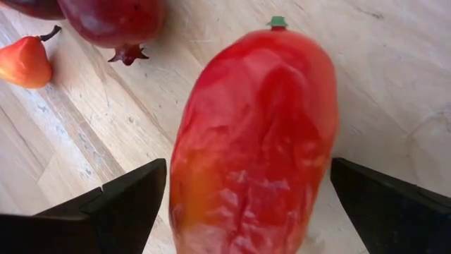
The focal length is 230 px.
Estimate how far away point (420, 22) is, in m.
0.09
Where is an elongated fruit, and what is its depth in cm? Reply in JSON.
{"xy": [251, 161], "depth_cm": 6.7}
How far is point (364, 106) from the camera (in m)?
0.10
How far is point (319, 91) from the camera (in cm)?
6.8
